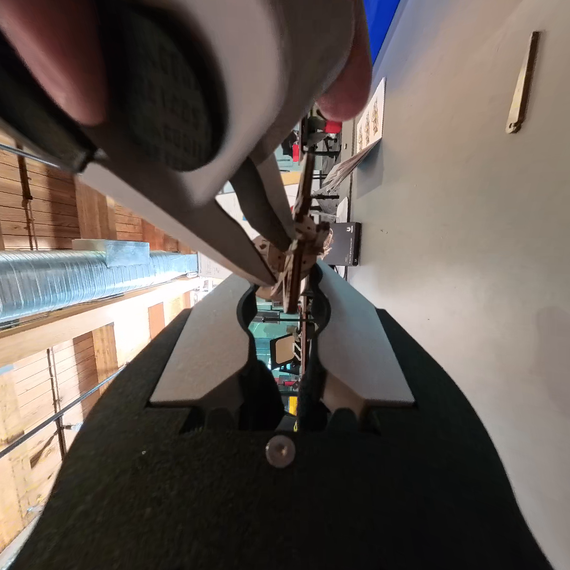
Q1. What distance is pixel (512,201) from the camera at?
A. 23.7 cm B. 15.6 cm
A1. B. 15.6 cm

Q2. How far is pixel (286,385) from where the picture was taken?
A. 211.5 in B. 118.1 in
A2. B. 118.1 in

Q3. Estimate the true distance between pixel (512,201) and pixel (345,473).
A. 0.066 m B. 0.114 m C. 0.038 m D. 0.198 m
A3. D. 0.198 m

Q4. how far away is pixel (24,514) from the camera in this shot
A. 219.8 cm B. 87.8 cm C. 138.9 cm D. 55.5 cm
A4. A. 219.8 cm

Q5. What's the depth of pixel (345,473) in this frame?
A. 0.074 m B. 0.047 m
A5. B. 0.047 m

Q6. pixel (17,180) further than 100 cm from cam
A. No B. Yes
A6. B. Yes

